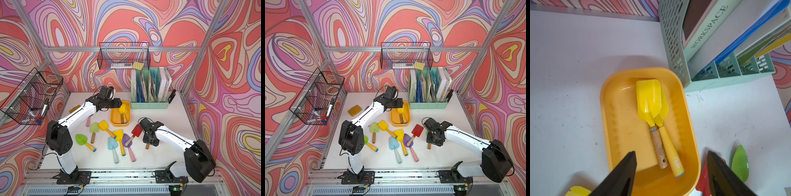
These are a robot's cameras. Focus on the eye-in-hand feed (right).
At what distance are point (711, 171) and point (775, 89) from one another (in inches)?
23.35

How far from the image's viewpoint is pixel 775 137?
1.248 feet

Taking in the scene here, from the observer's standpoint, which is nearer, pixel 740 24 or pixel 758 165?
pixel 740 24

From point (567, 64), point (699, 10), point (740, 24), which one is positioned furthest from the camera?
point (567, 64)

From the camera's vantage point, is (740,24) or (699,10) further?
(699,10)

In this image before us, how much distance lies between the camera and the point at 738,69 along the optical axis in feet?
0.892

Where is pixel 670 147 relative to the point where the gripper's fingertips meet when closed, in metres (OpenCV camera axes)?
(0.014, 0.054, 0.148)

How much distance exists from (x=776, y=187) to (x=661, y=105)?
1.565 ft

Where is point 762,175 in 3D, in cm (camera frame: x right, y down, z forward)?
(33.5, 24.0, 33.2)

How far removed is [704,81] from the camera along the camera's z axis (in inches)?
9.18

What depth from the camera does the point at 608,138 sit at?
0.192m

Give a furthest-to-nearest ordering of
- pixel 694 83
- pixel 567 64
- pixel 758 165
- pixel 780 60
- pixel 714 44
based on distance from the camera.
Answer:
pixel 780 60 → pixel 758 165 → pixel 567 64 → pixel 694 83 → pixel 714 44

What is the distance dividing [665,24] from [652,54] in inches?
3.40

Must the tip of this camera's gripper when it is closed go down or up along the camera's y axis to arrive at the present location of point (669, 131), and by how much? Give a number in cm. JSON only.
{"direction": "down", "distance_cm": 3.0}

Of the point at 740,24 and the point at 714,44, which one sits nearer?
the point at 740,24

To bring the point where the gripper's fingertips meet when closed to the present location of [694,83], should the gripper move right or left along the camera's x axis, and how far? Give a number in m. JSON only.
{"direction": "right", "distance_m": 0.066}

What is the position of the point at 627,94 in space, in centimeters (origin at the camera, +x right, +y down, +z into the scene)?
(-7.7, -0.8, 27.2)

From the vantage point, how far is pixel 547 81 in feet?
0.805

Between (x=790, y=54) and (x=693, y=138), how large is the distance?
600 millimetres

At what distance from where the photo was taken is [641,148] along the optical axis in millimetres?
256

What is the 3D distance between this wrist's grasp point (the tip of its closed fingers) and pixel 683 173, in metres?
0.170

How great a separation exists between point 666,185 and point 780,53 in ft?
2.282

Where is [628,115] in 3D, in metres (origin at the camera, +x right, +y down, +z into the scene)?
(-0.071, 0.038, 0.263)

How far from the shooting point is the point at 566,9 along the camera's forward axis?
29.3cm

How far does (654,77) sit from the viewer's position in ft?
0.853

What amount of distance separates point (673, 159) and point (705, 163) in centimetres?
11.9

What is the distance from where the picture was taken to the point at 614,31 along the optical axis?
0.302 metres
